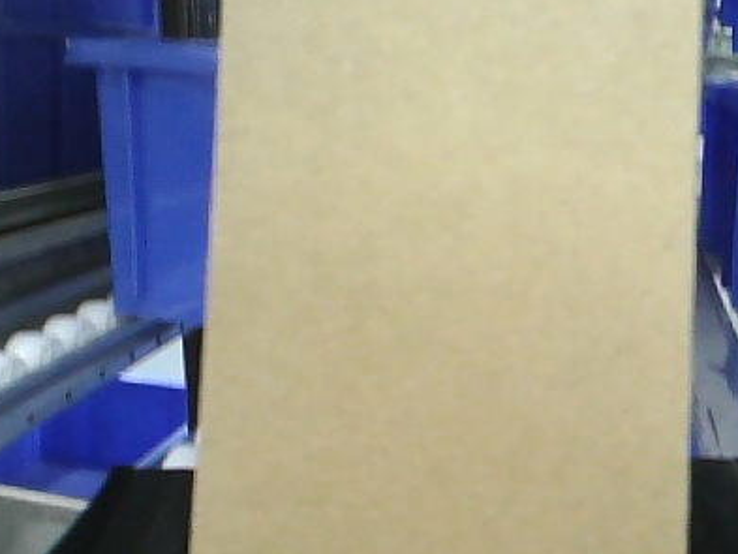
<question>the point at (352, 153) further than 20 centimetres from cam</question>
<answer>No.</answer>
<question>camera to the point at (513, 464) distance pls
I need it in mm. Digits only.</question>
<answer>90</answer>
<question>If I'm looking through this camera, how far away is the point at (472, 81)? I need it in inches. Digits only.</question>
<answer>3.5</answer>
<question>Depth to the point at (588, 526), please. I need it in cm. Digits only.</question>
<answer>9.0</answer>
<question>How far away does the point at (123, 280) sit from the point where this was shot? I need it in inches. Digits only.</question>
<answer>24.1</answer>
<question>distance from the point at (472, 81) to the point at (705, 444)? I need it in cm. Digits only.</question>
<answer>36.8</answer>
